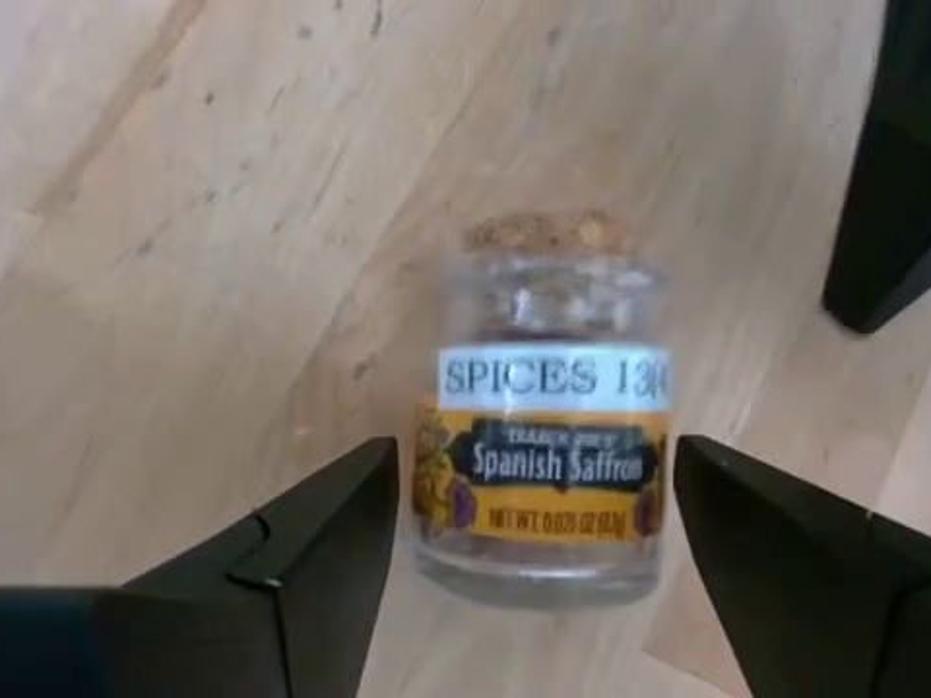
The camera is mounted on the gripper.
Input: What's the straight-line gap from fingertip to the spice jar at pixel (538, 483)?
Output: 2.1 cm.
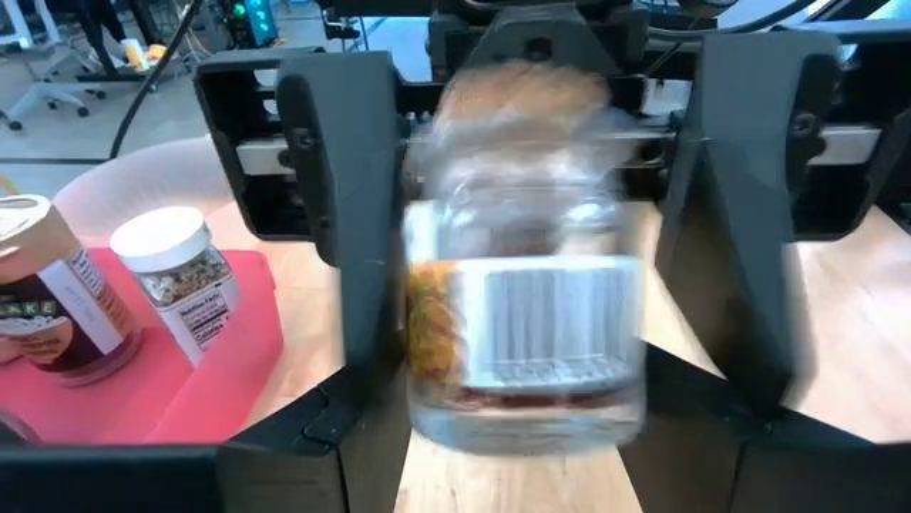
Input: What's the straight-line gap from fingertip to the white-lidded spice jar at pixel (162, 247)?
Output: 20.4 cm.
